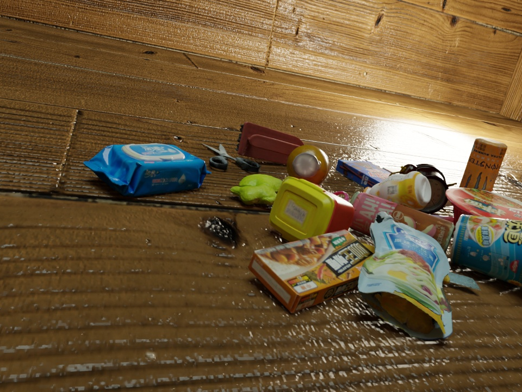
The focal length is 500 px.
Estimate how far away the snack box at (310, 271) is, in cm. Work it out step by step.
Edge pixels: (254, 275), (373, 245)
True span ≈ 13.7 cm
Apparent span = √((373 − 254)² + (275 − 245)²) = 123 px
Distance from the camera = focal length × true span ÷ apparent span = 500 × 13.7 ÷ 123 = 55.7 cm
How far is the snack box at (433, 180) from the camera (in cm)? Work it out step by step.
Edge pixels: (405, 164), (443, 207)
True span ≈ 11.5 cm
Apparent span = √((443 − 405)² + (207 − 164)²) = 57 px
Distance from the camera = focal length × true span ÷ apparent span = 500 × 11.5 ÷ 57 = 100.9 cm
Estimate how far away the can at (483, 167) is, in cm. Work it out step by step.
Edge pixels: (492, 139), (476, 189)
True span ≈ 9.5 cm
Apparent span = √((492 − 476)² + (189 − 139)²) = 52 px
Distance from the camera = focal length × true span ÷ apparent span = 500 × 9.5 ÷ 52 = 91.3 cm
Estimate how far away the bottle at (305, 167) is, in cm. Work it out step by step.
Edge pixels: (288, 156), (328, 170)
True span ≈ 6.9 cm
Apparent span = √((328 − 288)² + (170 − 156)²) = 42 px
Distance from the camera = focal length × true span ÷ apparent span = 500 × 6.9 ÷ 42 = 82.1 cm
